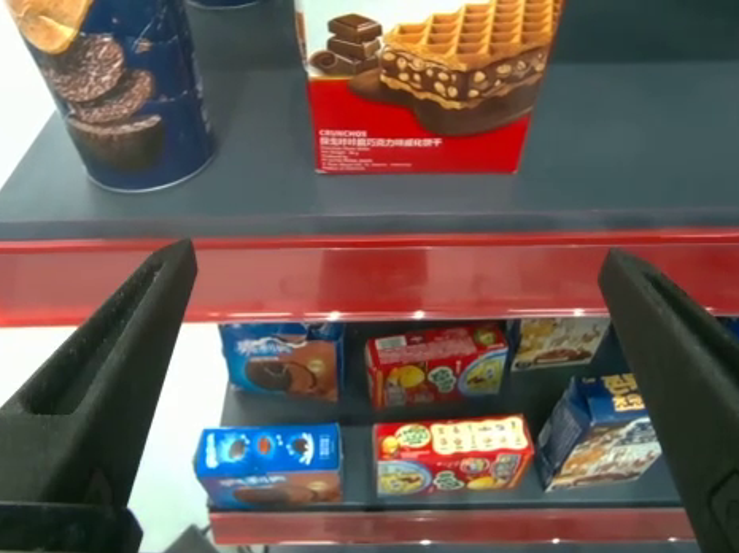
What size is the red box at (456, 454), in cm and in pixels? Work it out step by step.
Actual span ≈ 15.2 cm
Endpoints: (377, 460), (532, 450)
Span in the image = √((532 − 377)² + (460 − 450)²) = 155 px
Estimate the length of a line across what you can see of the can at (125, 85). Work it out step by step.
Actual span ≈ 6.1 cm
Endpoints: (55, 100), (197, 70)
Span in the image = √((197 − 55)² + (100 − 70)²) = 145 px
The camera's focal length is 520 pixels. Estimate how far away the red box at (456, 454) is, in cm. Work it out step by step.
Depth = focal length × actual span / span in the image = 520 × 15.2 / 155 = 51.0 cm
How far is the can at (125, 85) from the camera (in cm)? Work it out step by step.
Depth = focal length × actual span / span in the image = 520 × 6.1 / 145 = 21.9 cm
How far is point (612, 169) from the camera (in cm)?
25.4
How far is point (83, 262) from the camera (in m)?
0.238
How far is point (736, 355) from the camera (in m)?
0.092
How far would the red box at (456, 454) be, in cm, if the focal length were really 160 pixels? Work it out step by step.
Depth = focal length × actual span / span in the image = 160 × 15.2 / 155 = 15.7 cm
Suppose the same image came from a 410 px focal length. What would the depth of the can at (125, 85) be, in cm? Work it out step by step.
Depth = focal length × actual span / span in the image = 410 × 6.1 / 145 = 17.2 cm
